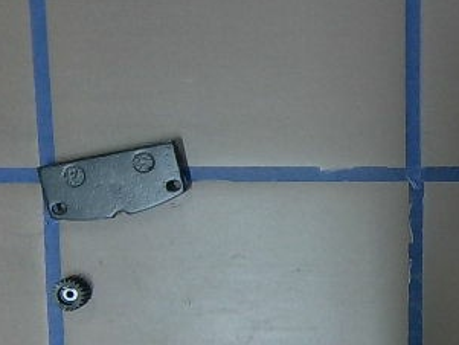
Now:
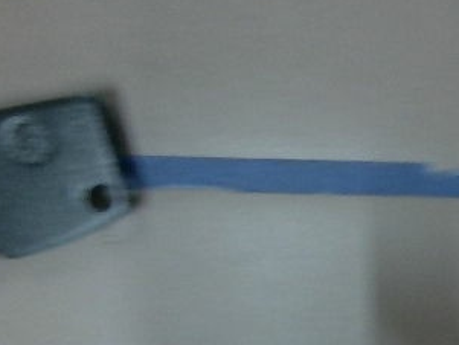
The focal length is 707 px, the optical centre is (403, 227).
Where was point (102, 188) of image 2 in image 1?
[173, 181]
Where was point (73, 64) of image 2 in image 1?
[158, 127]
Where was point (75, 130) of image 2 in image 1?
[164, 156]
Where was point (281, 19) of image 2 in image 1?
[250, 107]
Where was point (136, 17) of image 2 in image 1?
[186, 107]
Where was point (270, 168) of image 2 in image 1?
[246, 171]
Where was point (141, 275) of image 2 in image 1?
[188, 220]
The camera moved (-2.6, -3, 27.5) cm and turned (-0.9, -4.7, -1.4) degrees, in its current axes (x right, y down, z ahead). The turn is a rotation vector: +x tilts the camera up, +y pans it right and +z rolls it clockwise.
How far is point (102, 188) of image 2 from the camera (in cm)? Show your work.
In image 1: (173, 181)
Lens distortion: small
Corrected for the turn = (173, 181) rotated by (0.9, 4.7, 1.4) degrees = (237, 166)
Disparity in x = 237 − 102 = 135 px
Pixels from centre = 237 − 403 = -166 px
Depth = (focal length × move right − pixels from centre × move ahead) ÷ disparity = (707 × (-2.6) − (-166) × 27.5) ÷ 135 = (-1838.2 − (-4565)) ÷ 135 = 2726.8 ÷ 135 = 20.2 cm
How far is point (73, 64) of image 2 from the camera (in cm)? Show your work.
In image 1: (158, 127)
Lens distortion: small
Corrected for the turn = (158, 127) rotated by (0.9, 4.7, 1.4) degrees = (223, 113)
Disparity in x = 223 − 73 = 150 px
Pixels from centre = 223 − 403 = -180 px
Depth = (focal length × move right − pixels from centre × move ahead) ÷ disparity = (707 × (-2.6) − (-180) × 27.5) ÷ 150 = (-1838.2 − (-4950)) ÷ 150 = 3111.8 ÷ 150 = 20.7 cm
